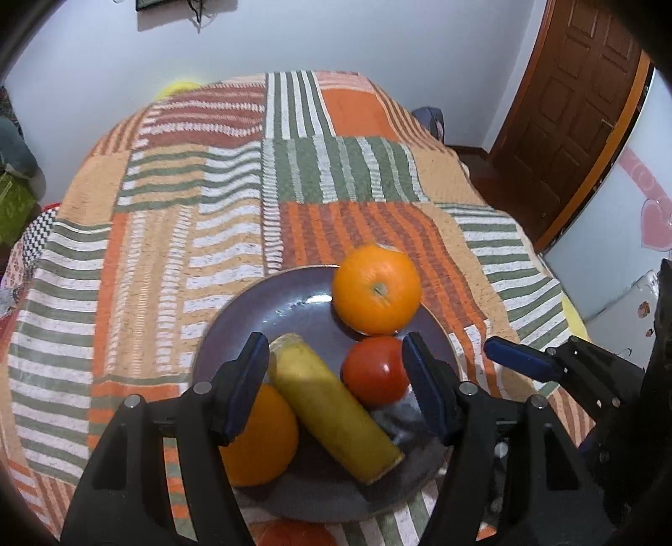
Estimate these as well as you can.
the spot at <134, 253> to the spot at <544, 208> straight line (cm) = 214
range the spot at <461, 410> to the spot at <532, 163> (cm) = 207
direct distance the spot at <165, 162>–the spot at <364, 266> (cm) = 29
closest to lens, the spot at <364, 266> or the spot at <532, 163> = spot at <364, 266>
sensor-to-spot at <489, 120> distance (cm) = 152
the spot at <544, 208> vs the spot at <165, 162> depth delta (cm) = 114
